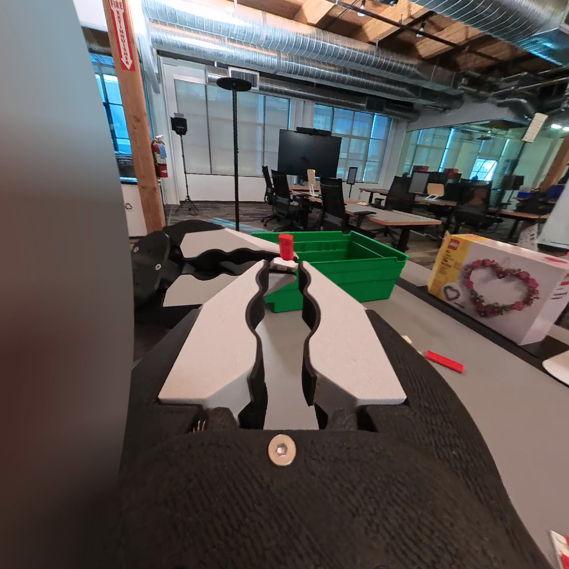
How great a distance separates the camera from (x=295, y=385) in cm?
29.9

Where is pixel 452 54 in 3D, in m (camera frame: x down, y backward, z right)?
(-4.454, -4.615, 3.251)

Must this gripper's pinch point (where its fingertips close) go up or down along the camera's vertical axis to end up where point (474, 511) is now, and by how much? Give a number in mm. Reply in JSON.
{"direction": "down", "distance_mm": 54}

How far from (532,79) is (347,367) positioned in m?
7.74

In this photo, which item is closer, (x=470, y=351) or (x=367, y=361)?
(x=367, y=361)

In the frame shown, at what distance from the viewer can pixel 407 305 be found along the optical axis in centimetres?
50.5

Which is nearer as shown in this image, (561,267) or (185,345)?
(185,345)

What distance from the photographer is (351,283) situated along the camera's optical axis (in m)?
0.47

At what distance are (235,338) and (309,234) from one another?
556 mm

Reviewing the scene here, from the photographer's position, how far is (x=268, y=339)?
1.233 feet

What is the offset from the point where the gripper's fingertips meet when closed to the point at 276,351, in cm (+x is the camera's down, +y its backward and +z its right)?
(11.3, -19.9, -1.2)

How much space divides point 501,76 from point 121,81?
6.93 metres

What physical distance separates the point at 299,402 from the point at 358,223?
242.1cm

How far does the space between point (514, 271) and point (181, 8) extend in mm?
4885

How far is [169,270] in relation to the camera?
7.69 inches

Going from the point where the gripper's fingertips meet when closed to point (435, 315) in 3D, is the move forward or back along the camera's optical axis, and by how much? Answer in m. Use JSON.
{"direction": "forward", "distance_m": 0.321}

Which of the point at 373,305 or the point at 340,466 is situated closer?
the point at 340,466

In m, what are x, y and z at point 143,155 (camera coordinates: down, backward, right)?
(-1.258, -2.327, -1.371)

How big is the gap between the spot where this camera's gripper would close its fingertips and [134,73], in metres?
2.94

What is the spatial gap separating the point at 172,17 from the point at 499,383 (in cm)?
513.7

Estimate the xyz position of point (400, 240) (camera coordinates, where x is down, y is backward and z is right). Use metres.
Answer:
(-0.455, -2.469, 1.203)

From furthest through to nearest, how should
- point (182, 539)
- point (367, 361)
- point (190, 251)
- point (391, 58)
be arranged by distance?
1. point (391, 58)
2. point (190, 251)
3. point (367, 361)
4. point (182, 539)

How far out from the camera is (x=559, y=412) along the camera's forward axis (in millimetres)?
288

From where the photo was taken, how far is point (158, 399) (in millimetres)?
64

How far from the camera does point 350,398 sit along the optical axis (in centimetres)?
6.4

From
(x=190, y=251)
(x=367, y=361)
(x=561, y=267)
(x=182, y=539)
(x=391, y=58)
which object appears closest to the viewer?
(x=182, y=539)

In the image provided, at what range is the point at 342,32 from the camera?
447.5 cm
